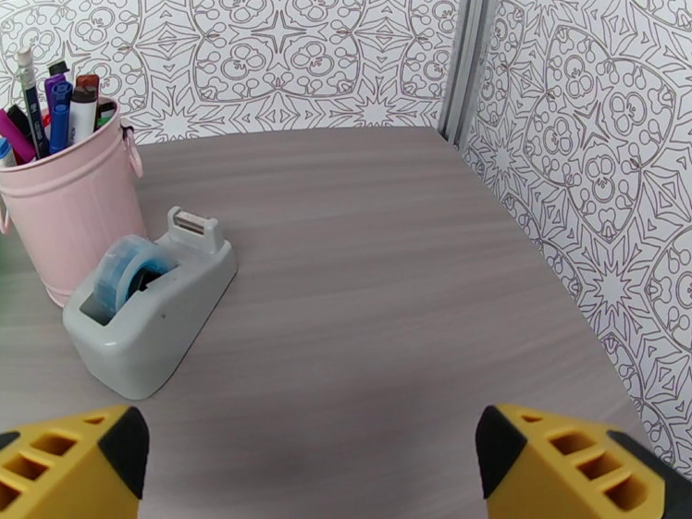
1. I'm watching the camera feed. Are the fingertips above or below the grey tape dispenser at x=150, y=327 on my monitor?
Below.
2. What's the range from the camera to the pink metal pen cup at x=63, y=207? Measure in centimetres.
About 18.2 cm.
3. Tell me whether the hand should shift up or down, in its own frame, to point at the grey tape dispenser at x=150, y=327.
Down.
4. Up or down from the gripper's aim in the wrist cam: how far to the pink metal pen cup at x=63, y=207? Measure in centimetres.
Up by 1.9 cm.
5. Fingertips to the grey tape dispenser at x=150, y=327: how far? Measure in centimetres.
About 11.9 cm.
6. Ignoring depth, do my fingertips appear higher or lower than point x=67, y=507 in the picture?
Higher.
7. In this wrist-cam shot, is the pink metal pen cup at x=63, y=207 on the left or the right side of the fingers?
Left.
